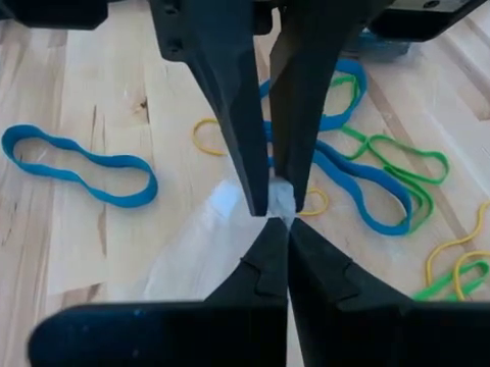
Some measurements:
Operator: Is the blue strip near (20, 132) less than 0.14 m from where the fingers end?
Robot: No.
